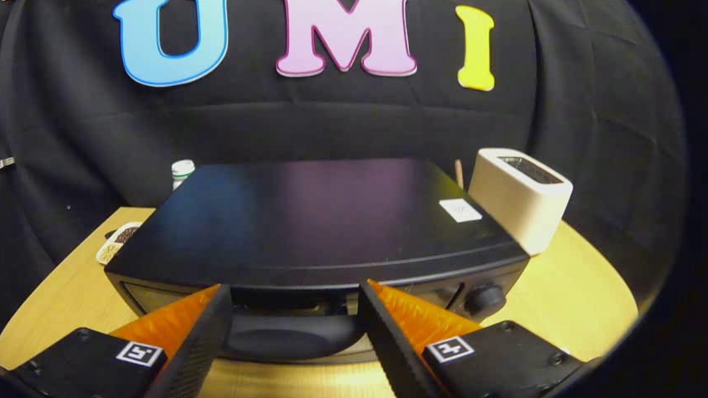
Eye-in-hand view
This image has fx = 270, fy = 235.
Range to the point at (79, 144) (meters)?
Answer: 0.42 m
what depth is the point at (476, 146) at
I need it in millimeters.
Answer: 808 mm
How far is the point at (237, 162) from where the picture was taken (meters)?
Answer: 0.62 m
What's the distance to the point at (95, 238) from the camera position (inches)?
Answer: 15 in
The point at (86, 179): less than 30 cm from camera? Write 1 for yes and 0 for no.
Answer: 0
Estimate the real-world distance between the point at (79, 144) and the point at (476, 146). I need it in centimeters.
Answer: 117 cm
